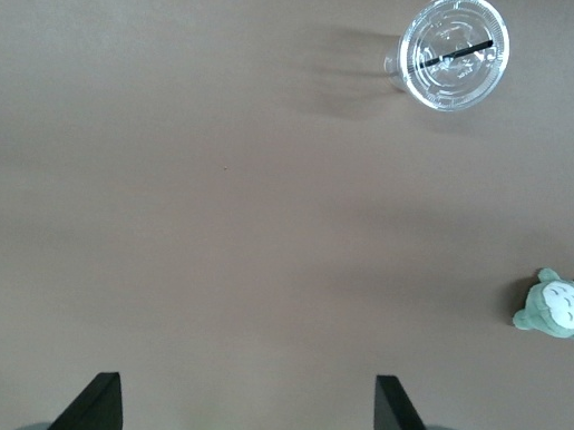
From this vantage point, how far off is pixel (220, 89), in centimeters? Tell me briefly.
From the lens, pixel (220, 89) is about 53.2 cm away.
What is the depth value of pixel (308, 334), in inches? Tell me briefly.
Along the camera's viewing axis, pixel (308, 334) is 24.7 in out.
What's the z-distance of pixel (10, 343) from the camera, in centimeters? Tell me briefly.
Pixel (10, 343) is at a depth of 62.4 cm.
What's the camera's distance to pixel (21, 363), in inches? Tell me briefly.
The distance between the lens and pixel (21, 363) is 25.0 in.
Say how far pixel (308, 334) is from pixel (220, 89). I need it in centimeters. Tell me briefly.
Between pixel (308, 334) and pixel (220, 89), the distance is 36.1 cm.
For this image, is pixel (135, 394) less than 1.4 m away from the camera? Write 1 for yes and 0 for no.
1
